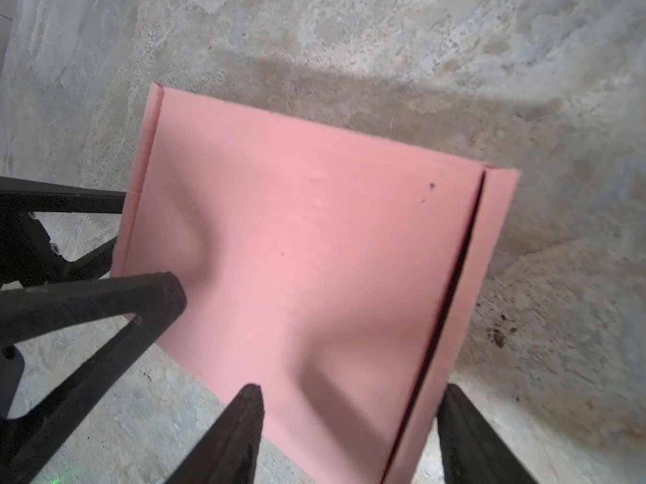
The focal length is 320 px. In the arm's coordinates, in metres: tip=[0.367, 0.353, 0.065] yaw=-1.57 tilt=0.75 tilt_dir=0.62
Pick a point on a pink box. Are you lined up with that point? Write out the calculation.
Pink box: pixel (323, 236)
Spot straight below the gripper: (346, 398)
Gap right in the image: about -0.007 m
Gap up in the image: about 0.046 m
Image right, in the arm's axes = (cos(yaw), sin(yaw)) = (cos(-1.57), sin(-1.57)) = (0.001, -1.000)
Image up, in the arm's axes = (-sin(yaw), cos(yaw)) = (1.000, 0.001)
Move = gap right * image right + gap up * image up = -0.007 * (0.001, -1.000) + 0.046 * (1.000, 0.001) = (0.046, 0.007) m
Target = tip + move = (0.367, 0.353) + (0.046, 0.007) = (0.413, 0.360) m
Distance to move = sqrt(0.046^2 + 0.007^2) = 0.047 m
Lined up (within 0.02 m)? 0.047 >= 0.02, so no
